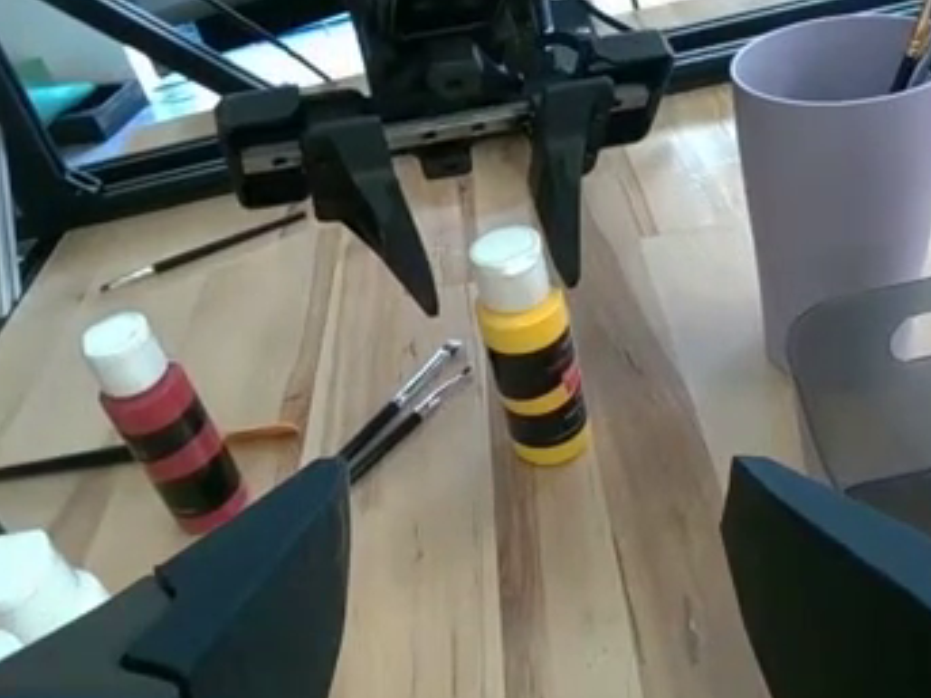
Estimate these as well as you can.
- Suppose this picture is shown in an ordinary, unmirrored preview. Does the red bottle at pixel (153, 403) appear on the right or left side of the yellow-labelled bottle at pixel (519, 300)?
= left
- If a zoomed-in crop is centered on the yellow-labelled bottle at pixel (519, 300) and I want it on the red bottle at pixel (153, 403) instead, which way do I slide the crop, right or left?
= left
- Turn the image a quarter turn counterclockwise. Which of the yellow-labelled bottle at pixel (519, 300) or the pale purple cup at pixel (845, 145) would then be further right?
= the yellow-labelled bottle
